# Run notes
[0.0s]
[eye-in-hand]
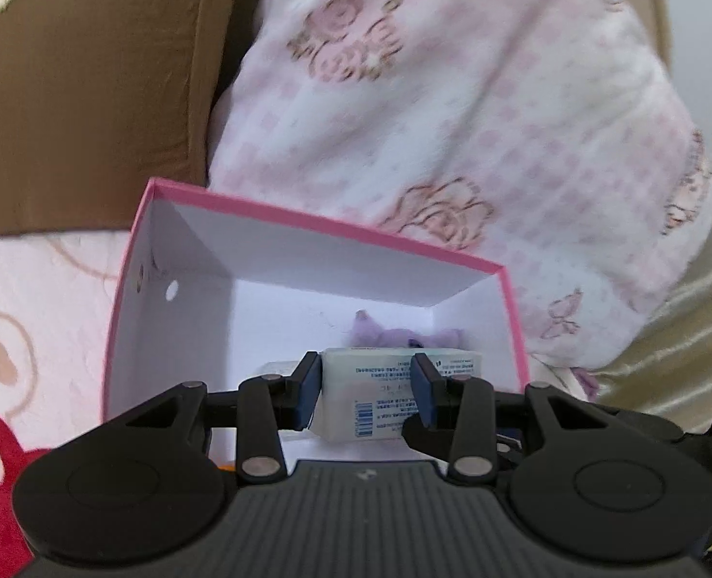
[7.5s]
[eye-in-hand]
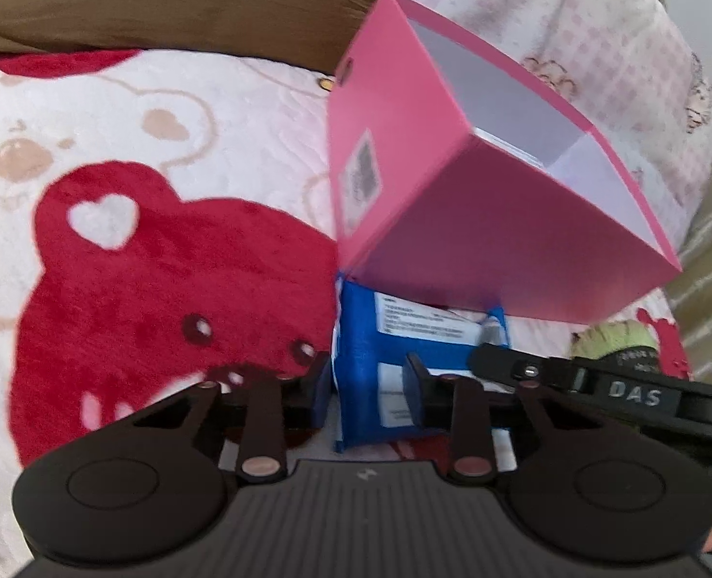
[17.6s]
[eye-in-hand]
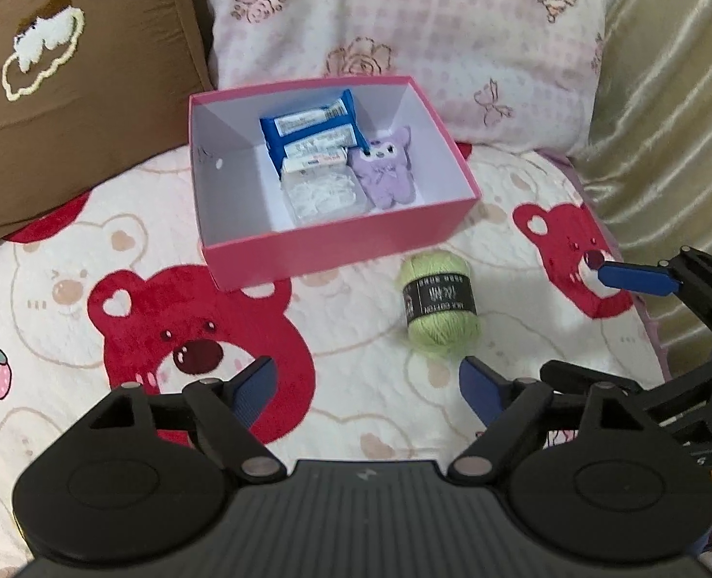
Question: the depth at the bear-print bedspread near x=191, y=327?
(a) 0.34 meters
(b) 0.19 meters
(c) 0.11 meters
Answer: a

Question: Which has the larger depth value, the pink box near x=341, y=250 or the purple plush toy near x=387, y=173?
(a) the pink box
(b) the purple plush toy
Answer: b

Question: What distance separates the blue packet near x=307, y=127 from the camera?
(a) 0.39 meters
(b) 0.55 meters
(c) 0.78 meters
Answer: a

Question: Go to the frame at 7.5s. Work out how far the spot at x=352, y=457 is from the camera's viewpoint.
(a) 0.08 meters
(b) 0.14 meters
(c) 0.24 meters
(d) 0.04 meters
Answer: b

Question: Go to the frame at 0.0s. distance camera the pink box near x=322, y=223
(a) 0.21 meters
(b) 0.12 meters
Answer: a

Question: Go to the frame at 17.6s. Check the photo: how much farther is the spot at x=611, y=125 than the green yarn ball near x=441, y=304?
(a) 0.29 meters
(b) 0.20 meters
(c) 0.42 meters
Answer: a

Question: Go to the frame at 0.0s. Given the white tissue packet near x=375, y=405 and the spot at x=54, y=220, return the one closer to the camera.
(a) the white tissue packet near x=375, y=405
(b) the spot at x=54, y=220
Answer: a

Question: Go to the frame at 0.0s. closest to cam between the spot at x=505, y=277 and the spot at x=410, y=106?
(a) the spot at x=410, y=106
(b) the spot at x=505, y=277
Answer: a

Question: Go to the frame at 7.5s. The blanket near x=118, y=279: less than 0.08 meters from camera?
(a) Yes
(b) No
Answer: b

